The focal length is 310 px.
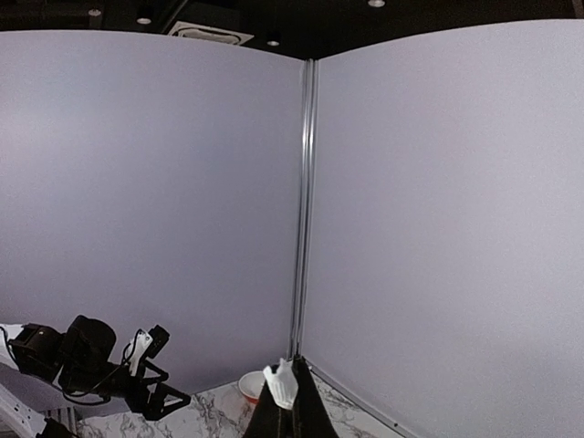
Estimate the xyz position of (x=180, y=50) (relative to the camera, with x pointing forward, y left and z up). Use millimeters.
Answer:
(661, 252, 400)

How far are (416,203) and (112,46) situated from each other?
0.768m

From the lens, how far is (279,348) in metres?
0.994

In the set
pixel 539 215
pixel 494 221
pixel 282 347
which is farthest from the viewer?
pixel 282 347

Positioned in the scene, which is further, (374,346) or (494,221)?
(374,346)

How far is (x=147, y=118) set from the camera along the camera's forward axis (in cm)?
65.2

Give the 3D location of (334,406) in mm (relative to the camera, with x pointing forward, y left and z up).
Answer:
(748, -137, -521)

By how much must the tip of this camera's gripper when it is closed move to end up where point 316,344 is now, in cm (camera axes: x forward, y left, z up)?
(84.7, -9.9, -35.5)

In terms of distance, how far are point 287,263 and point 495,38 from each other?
0.810 meters

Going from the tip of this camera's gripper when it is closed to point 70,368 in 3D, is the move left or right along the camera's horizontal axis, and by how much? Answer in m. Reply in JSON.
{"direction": "left", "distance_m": 0.310}

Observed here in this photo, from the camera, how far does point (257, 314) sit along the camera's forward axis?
0.919m

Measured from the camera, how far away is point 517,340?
0.451m

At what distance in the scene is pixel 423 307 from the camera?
635 millimetres

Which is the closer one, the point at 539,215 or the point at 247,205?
the point at 539,215

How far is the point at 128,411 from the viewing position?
2.203ft

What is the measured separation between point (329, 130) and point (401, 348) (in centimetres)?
60.3

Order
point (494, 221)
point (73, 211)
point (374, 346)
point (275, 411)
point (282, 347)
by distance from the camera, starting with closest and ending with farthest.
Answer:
1. point (275, 411)
2. point (494, 221)
3. point (73, 211)
4. point (374, 346)
5. point (282, 347)

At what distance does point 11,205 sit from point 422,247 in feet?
2.960

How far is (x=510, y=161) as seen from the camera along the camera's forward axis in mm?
465

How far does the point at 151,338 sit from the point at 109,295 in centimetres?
29.9

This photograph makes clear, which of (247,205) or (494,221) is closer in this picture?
(494,221)

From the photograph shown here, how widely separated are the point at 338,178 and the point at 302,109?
237mm

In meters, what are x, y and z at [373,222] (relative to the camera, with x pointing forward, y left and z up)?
(0.747, -0.217, -0.014)

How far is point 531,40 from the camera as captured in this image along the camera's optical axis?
389 millimetres

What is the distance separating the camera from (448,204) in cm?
58.2

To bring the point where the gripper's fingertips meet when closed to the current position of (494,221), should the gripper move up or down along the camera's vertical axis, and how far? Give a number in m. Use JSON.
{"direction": "up", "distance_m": 0.042}

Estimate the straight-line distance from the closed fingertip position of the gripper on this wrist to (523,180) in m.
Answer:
0.565
